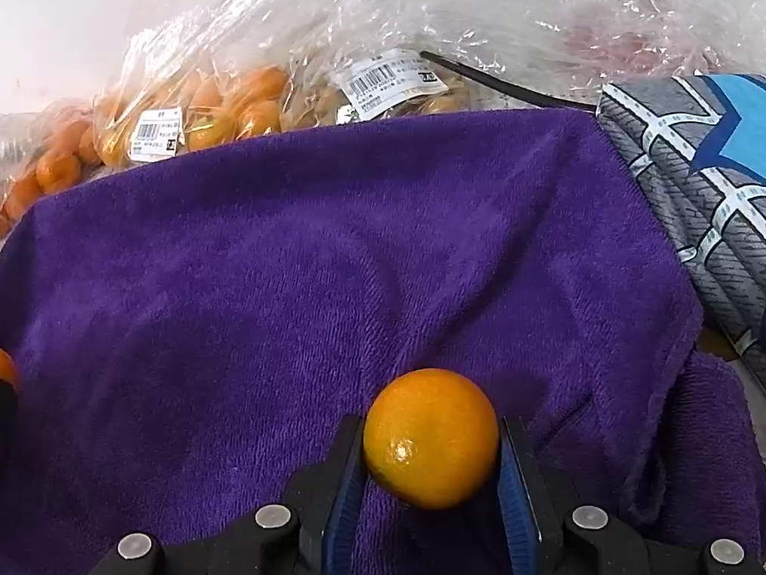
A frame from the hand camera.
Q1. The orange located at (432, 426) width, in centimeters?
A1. Approximately 3 centimeters.

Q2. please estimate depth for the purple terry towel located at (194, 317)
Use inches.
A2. That's 7 inches.

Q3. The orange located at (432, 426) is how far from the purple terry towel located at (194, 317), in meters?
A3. Estimated: 0.13 meters.

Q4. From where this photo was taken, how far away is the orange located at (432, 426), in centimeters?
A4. It's 10 centimeters away.

